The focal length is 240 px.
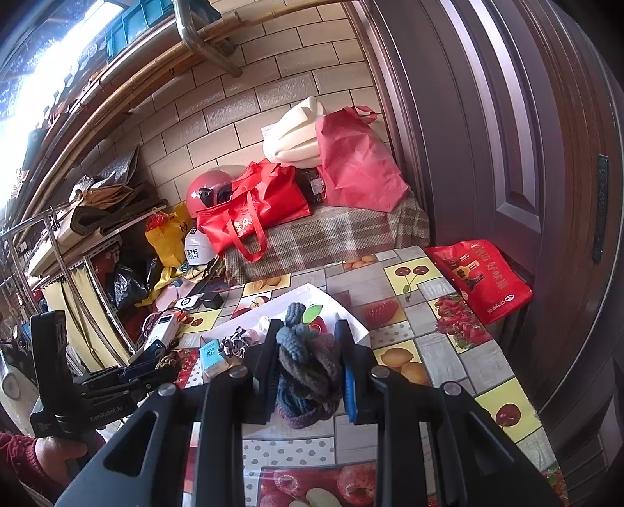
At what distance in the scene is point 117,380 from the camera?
17.5 centimetres

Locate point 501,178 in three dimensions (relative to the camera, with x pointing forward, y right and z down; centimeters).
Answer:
(49.4, 55.1, -24.7)

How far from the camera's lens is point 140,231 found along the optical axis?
108.6 cm

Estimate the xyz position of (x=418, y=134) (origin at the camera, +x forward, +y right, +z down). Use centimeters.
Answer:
(64.7, 35.7, -42.4)

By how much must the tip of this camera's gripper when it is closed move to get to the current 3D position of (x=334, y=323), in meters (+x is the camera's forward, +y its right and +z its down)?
(0.365, 0.051, 0.088)

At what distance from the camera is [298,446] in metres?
0.28

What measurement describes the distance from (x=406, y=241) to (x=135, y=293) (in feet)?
4.03

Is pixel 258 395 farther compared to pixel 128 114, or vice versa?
pixel 128 114

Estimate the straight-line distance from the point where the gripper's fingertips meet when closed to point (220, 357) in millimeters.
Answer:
361

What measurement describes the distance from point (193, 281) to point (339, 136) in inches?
32.56

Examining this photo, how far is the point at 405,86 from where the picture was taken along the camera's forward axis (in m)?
0.57

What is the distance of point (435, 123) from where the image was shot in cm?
58.0

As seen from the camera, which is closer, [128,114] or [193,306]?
[193,306]

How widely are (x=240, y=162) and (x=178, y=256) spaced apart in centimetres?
53.1

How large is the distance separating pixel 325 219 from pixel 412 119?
1.516 ft

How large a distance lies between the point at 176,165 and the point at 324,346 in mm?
1303

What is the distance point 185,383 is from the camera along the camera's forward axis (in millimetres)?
436

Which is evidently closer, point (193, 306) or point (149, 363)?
point (149, 363)

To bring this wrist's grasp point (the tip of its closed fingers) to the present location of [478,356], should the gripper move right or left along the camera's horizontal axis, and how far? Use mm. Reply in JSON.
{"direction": "right", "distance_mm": 271}

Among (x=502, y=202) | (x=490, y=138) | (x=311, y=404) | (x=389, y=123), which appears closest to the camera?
(x=311, y=404)

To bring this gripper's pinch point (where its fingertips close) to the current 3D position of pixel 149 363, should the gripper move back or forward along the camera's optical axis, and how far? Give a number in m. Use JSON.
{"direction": "forward", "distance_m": 0.082}

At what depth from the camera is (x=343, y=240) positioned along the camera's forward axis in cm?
79.9

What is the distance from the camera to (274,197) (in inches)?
30.19

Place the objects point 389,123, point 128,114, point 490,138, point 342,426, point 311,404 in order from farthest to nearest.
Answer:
point 128,114 > point 389,123 > point 490,138 > point 342,426 > point 311,404

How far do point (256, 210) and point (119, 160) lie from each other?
1.02m

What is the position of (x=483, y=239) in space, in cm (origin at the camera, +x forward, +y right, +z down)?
(66.9, 60.1, -8.5)

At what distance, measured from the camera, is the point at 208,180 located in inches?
35.24
